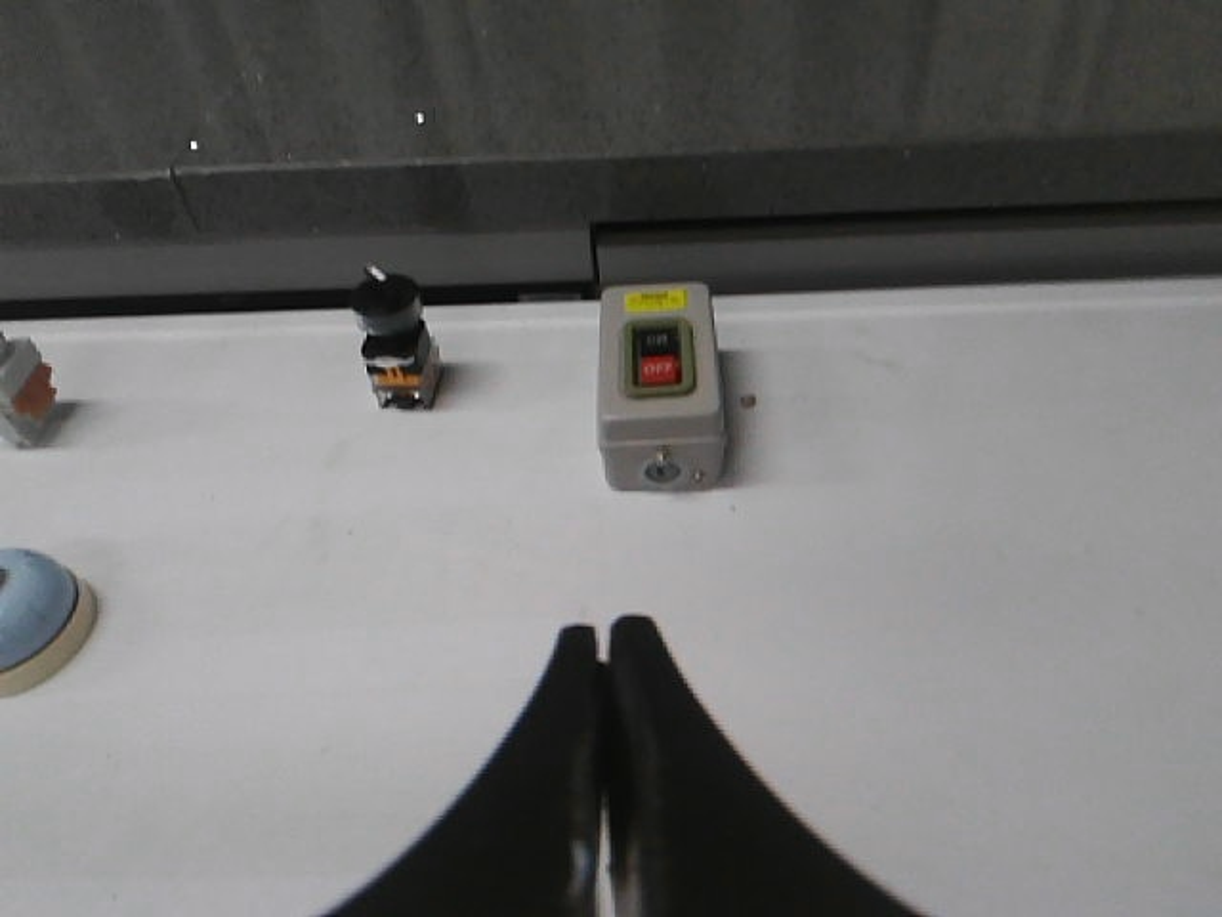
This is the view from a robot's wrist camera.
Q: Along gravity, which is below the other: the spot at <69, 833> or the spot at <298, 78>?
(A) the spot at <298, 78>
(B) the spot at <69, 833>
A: B
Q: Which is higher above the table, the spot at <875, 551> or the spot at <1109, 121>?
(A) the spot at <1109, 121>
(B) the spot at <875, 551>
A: A
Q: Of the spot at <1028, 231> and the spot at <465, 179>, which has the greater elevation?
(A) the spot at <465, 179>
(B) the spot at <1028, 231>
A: A
